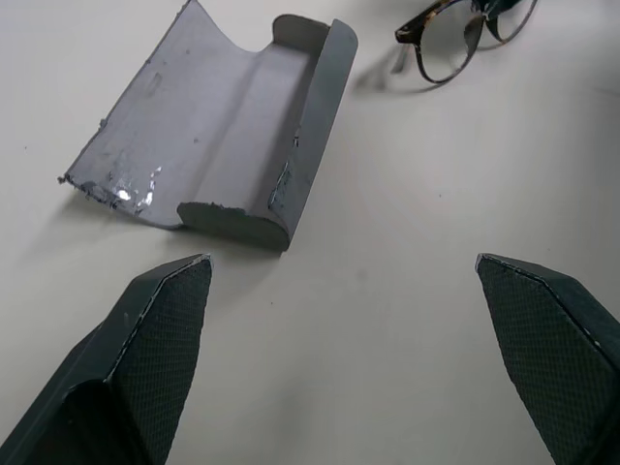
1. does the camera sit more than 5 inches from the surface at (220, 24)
Yes
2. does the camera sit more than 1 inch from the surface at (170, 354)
Yes
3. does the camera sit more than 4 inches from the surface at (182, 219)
Yes
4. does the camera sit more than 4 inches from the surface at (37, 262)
Yes
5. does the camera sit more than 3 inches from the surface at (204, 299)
Yes
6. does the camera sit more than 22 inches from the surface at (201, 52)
No
